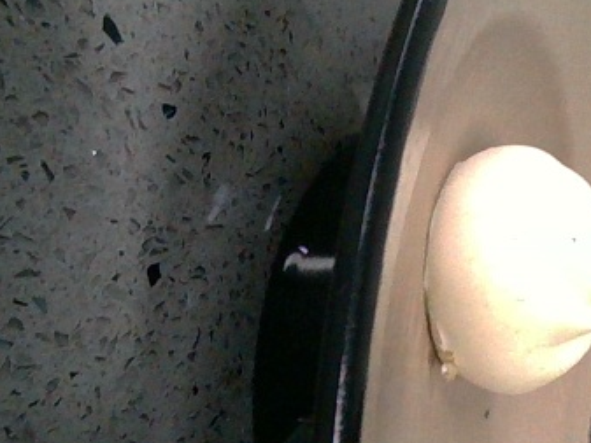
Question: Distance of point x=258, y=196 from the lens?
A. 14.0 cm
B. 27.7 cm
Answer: A

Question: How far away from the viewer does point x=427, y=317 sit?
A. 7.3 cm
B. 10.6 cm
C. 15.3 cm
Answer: C

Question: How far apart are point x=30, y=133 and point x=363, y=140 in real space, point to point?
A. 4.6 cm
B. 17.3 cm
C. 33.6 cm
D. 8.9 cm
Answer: A

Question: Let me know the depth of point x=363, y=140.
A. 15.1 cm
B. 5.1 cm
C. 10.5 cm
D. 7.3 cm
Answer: D

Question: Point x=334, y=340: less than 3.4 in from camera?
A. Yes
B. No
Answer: A

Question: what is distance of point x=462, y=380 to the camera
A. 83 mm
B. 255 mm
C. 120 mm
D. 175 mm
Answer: D

